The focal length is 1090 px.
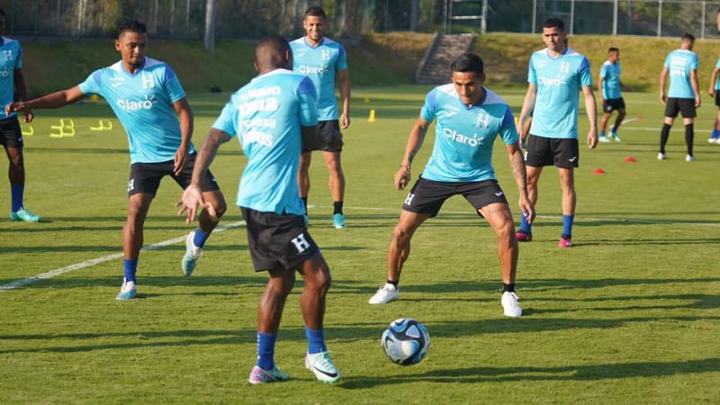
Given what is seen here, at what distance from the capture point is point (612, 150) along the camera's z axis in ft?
82.8

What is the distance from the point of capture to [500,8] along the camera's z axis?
7519cm

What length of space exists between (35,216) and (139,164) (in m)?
4.49

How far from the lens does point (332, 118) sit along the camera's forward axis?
13.3 metres

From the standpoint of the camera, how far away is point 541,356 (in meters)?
7.76

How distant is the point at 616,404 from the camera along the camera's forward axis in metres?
6.66

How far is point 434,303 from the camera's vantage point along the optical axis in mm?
9453

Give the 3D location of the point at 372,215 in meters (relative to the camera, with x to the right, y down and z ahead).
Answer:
(0.16, 0.18, 14.70)

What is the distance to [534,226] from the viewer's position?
1409 cm

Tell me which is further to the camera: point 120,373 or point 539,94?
point 539,94

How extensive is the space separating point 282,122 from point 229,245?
5648 millimetres

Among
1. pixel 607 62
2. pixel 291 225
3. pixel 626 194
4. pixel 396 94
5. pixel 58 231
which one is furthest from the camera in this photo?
pixel 396 94

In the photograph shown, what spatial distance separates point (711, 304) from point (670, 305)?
1.26 ft

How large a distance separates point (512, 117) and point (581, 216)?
624 centimetres

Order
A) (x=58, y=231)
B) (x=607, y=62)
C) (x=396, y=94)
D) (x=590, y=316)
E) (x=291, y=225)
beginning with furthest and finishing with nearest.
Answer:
(x=396, y=94) > (x=607, y=62) > (x=58, y=231) > (x=590, y=316) > (x=291, y=225)

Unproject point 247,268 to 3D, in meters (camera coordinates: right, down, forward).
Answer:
(-1.12, 0.66, 10.88)

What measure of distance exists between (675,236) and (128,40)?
741cm

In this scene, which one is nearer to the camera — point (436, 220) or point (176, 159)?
point (176, 159)

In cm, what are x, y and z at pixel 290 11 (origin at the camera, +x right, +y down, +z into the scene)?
(-406, -1114, 6359)

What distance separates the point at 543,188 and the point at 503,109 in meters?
9.11

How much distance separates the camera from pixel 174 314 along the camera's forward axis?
885 centimetres

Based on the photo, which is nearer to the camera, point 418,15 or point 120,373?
point 120,373

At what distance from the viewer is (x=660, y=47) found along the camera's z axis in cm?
6769
